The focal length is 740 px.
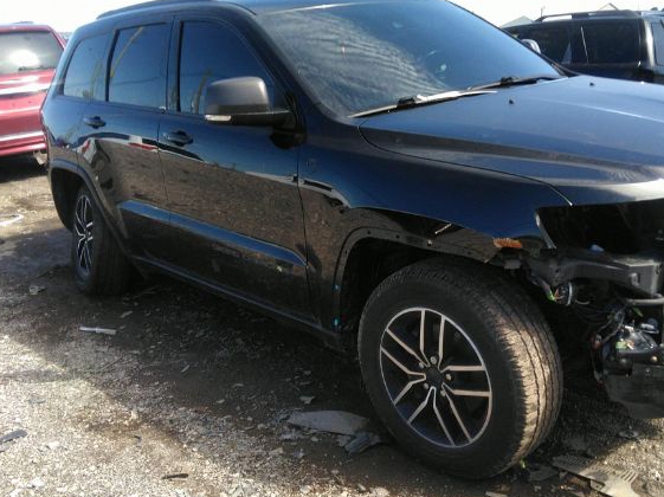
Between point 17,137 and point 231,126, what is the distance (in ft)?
23.5

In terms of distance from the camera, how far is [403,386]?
3056 mm

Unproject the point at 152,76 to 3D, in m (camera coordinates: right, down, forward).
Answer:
(-1.03, -0.99, 4.34)

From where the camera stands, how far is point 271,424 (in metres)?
3.56

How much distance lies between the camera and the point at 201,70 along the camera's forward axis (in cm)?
393

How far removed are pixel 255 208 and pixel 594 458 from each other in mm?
1886

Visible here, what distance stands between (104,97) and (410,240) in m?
2.84

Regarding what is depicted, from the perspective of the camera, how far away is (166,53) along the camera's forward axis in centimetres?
423

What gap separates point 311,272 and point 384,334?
0.50 meters

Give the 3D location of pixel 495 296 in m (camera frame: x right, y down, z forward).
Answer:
(0.59, 0.17, 2.65)

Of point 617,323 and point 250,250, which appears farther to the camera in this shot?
point 250,250

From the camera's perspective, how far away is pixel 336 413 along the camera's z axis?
3577 mm

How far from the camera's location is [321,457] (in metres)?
3.23

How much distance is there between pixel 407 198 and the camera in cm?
280

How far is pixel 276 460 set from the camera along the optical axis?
10.6 feet

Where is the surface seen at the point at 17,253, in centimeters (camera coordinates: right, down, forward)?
(-282, 5, 686)

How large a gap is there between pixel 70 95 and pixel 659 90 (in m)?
3.91

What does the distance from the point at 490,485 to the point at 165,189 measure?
7.94 feet

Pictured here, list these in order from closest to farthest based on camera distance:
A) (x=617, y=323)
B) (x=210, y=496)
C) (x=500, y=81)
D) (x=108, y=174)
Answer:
1. (x=617, y=323)
2. (x=210, y=496)
3. (x=500, y=81)
4. (x=108, y=174)

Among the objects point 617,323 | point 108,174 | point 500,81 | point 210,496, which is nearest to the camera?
point 617,323

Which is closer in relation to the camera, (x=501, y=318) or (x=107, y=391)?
(x=501, y=318)

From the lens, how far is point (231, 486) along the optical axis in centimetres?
309

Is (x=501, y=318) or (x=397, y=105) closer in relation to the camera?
(x=501, y=318)
